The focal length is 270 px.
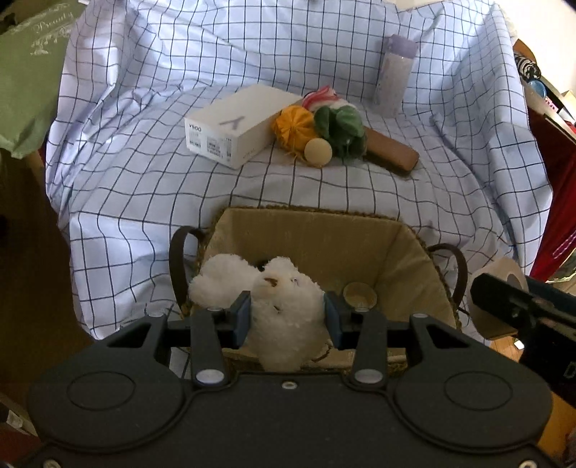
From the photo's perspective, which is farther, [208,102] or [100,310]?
[208,102]

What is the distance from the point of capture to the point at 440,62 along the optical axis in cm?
45.6

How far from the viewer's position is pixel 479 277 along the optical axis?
0.112m

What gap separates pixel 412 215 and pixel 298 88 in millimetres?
397

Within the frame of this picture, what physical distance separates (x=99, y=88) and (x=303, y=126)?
1.149 feet

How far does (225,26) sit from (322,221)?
1.549 feet

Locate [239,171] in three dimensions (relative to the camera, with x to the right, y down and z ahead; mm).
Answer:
(-65, -81, 330)

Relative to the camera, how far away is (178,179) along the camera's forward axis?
309 millimetres

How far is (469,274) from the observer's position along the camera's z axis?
0.351 meters

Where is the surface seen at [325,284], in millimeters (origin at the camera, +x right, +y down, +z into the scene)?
(43, 62, 328)

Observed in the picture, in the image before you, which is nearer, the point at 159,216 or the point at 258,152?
the point at 159,216

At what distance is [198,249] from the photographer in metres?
0.240

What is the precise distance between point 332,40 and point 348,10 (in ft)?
0.282

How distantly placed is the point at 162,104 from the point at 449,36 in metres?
0.641

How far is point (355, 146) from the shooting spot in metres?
0.346

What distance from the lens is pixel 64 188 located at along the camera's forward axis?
30.1 centimetres

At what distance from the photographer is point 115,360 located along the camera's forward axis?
56mm

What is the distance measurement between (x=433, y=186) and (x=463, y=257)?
16.4 centimetres

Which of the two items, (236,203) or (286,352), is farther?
(236,203)

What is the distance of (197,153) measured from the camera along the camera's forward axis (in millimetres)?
346

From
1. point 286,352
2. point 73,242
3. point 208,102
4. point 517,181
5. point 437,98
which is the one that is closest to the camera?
point 286,352

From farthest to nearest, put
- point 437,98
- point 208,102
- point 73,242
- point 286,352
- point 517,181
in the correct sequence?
1. point 437,98
2. point 208,102
3. point 517,181
4. point 73,242
5. point 286,352

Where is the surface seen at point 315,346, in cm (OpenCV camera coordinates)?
(1.3, 5.7, 12.9)
